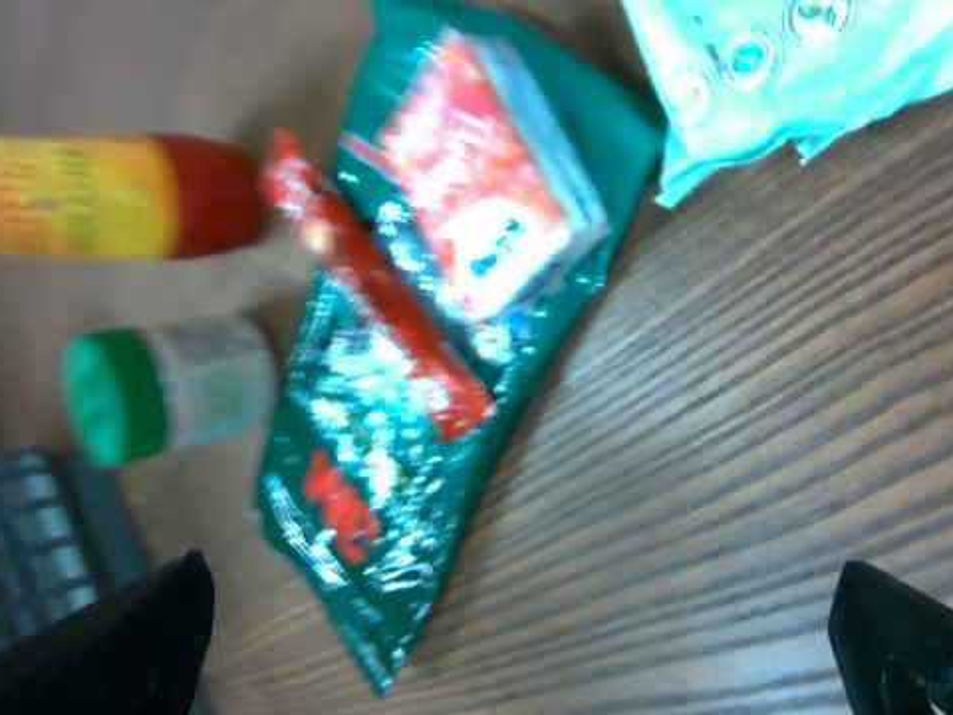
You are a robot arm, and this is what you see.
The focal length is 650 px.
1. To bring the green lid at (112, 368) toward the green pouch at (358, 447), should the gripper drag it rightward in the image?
yes
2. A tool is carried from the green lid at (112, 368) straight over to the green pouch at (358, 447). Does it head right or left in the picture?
right
